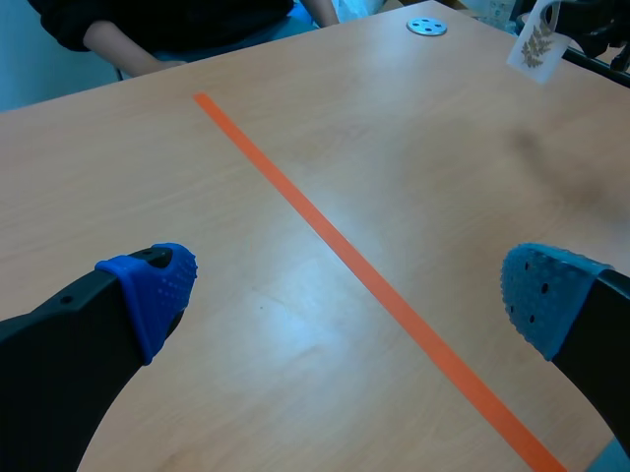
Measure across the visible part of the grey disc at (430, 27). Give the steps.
Actual size ~ 7.5 cm
Edge pixels: (408, 27), (446, 27)
Size in the image = 446 - 408 = 38 px
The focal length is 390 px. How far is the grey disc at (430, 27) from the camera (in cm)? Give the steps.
Depth = focal length * actual size / size in the image = 390 * 7.5 / 38 = 77.0 cm
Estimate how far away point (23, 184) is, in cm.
42.9
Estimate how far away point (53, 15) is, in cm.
78.9
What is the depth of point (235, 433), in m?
0.28
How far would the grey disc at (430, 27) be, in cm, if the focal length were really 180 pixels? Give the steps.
Depth = focal length * actual size / size in the image = 180 * 7.5 / 38 = 35.5 cm
